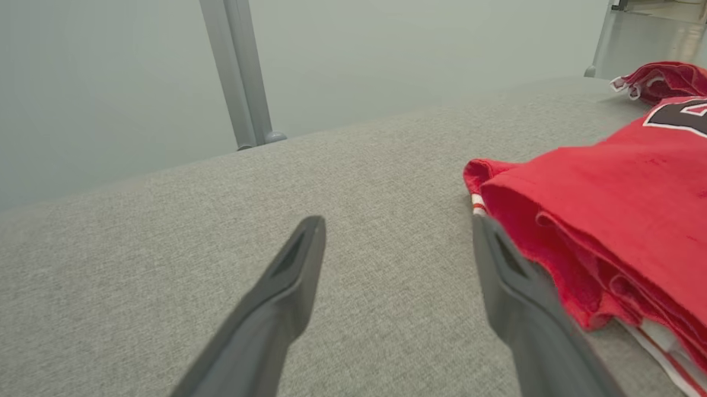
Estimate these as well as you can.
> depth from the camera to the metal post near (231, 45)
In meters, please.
0.607
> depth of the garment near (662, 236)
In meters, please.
0.174
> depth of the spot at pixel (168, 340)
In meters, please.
0.172
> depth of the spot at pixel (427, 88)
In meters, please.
0.820
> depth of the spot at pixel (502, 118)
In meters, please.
0.380
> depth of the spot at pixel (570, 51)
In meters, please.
0.977
